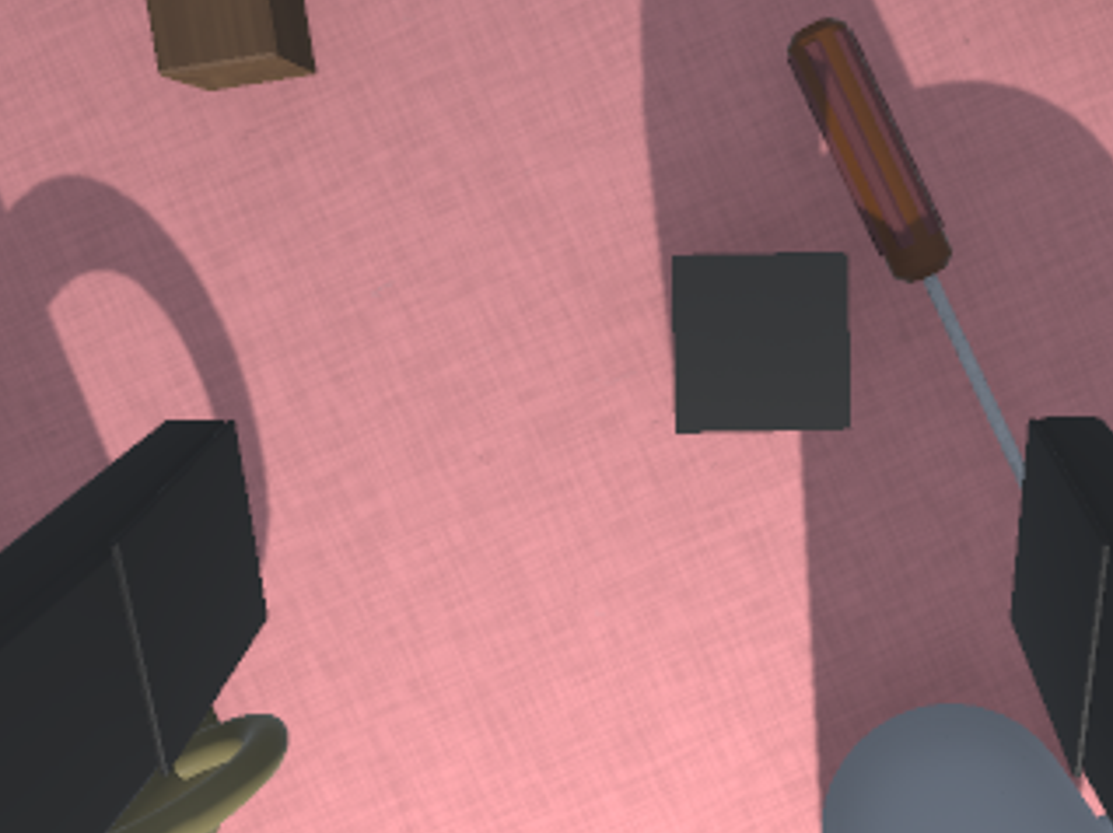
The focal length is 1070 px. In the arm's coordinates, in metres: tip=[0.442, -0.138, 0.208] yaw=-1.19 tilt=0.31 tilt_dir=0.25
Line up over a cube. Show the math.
Cube: pixel (761, 341)
Spot straight below the gripper: (666, 347)
Error right in the image: about 0.024 m
Error up in the image: about 0.006 m
Image right, in the arm's axes = (cos(yaw), sin(yaw)) = (cos(-1.19), sin(-1.19)) = (0.372, -0.928)
Image up, in the arm's axes = (-sin(yaw), cos(yaw)) = (0.928, 0.372)
Move = error right * image right + error up * image up = 0.024 * (0.372, -0.928) + 0.006 * (0.928, 0.372) = (0.014, -0.020) m
Goal = tip + move = (0.442, -0.138) + (0.014, -0.020) = (0.456, -0.158) m
Distance to move = sqrt(0.014^2 + (-0.020)^2) = 0.024 m
Lined up already (within 0.02 m)? 0.024 >= 0.02, so no
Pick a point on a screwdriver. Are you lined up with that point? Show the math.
Screwdriver: pixel (883, 183)
Spot straight below the gripper: (666, 347)
Error right in the image: about 0.057 m
Error up in the image: about 0.044 m
Image right, in the arm's axes = (cos(yaw), sin(yaw)) = (cos(-1.19), sin(-1.19)) = (0.372, -0.928)
Image up, in the arm's axes = (-sin(yaw), cos(yaw)) = (0.928, 0.372)
Move = error right * image right + error up * image up = 0.057 * (0.372, -0.928) + 0.044 * (0.928, 0.372) = (0.062, -0.037) m
Goal = tip + move = (0.442, -0.138) + (0.062, -0.037) = (0.504, -0.175) m
Distance to move = sqrt(0.062^2 + (-0.037)^2) = 0.072 m
Lined up (within 0.02 m)? 0.072 >= 0.02, so no
